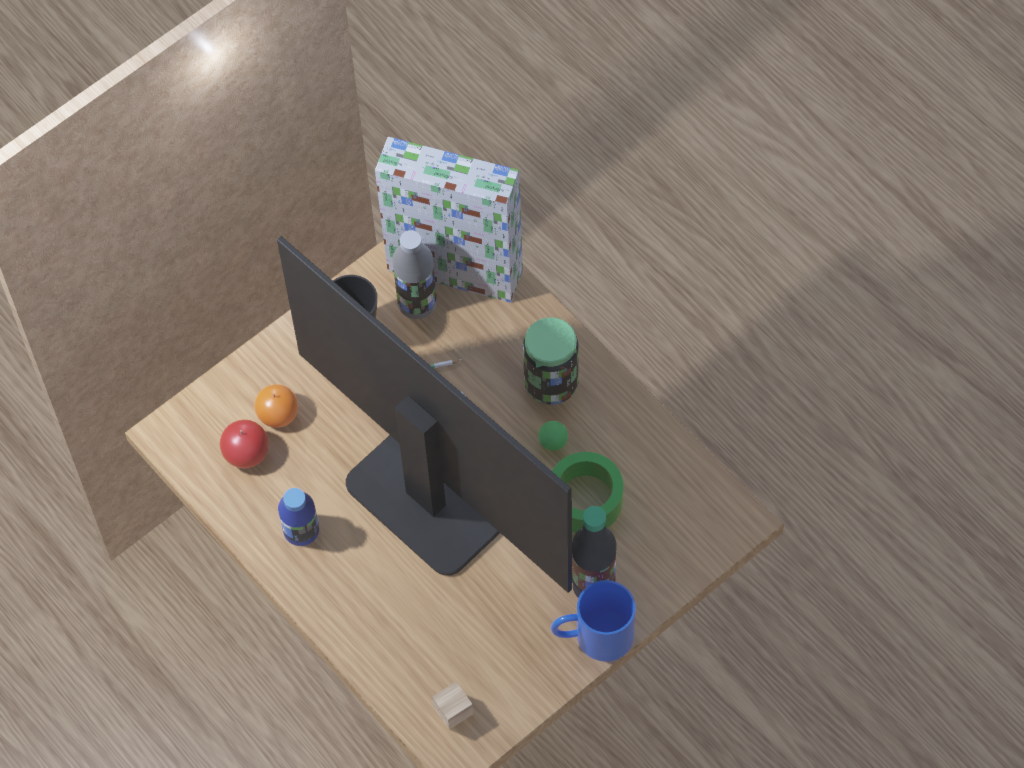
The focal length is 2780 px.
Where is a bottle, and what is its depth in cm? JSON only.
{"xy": [414, 277], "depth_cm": 396.2}
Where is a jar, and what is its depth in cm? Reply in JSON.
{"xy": [551, 361], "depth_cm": 388.9}
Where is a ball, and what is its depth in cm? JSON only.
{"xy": [553, 435], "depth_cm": 393.7}
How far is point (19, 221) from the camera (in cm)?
386.7
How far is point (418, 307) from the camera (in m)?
4.042
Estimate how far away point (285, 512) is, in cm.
384.2
